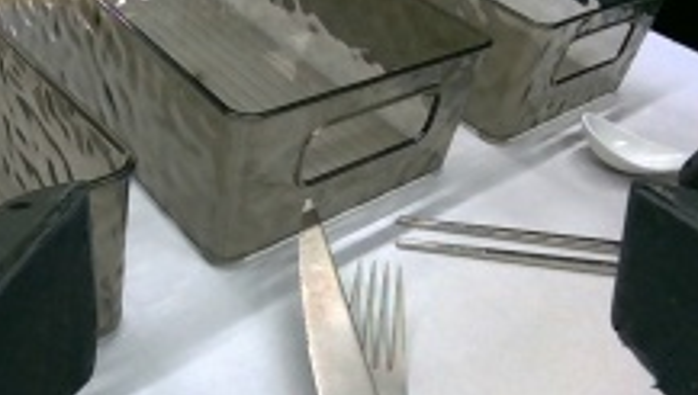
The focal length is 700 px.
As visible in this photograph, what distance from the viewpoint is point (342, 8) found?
394 mm

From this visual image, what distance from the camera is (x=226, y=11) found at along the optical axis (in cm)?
46.4

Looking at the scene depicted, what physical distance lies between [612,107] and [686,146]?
2.01 inches

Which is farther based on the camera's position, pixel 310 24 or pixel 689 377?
pixel 310 24

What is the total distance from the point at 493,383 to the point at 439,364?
22 millimetres

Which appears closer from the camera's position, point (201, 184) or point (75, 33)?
point (201, 184)

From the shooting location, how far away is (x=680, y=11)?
0.88m

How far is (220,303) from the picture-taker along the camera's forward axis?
0.893 feet

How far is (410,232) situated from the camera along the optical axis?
0.33m

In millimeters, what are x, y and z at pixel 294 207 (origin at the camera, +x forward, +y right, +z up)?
(292, -23, -4)

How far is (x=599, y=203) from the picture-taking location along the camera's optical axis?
382 millimetres

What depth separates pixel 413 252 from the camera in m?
0.32

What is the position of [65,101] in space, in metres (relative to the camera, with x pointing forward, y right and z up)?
(0.228, -0.095, 0.032)

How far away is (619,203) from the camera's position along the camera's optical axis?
1.267ft

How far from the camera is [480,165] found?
0.39 meters

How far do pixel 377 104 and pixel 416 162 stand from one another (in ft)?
0.22

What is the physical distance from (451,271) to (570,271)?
60 mm

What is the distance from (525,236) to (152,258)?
0.584 feet

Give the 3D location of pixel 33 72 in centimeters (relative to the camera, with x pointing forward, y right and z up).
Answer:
(24.0, -11.2, 4.5)

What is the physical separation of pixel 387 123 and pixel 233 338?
6.97 inches

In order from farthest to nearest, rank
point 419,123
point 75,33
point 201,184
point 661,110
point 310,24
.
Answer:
point 661,110, point 310,24, point 419,123, point 75,33, point 201,184

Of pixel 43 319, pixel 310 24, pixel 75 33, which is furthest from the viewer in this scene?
pixel 310 24

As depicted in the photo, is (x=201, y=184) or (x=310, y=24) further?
(x=310, y=24)
